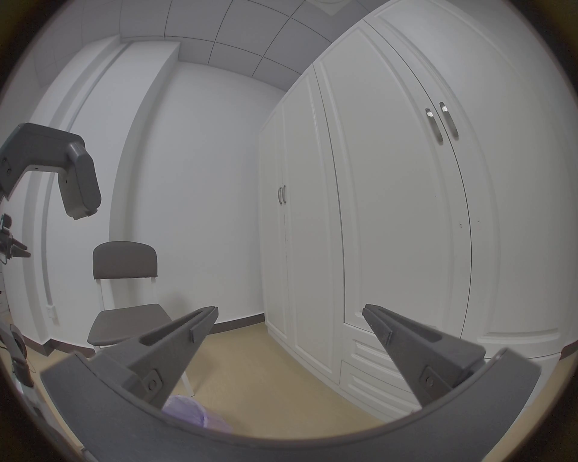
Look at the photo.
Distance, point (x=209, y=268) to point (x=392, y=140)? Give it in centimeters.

The distance is about 137.1 centimeters.

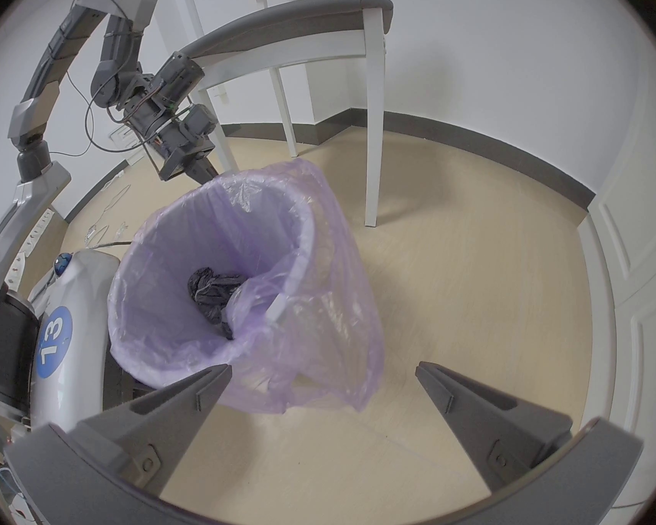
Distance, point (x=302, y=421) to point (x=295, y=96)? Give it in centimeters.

The distance is about 99.6 centimeters.

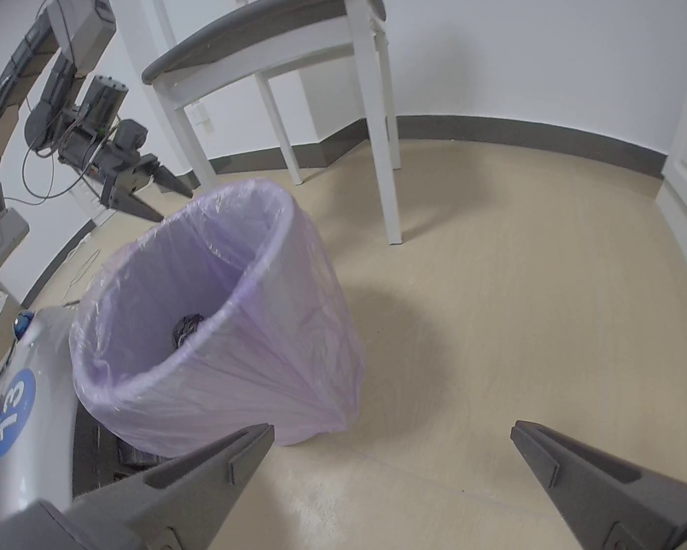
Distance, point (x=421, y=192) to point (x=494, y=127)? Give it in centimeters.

The distance is about 45.0 centimeters.

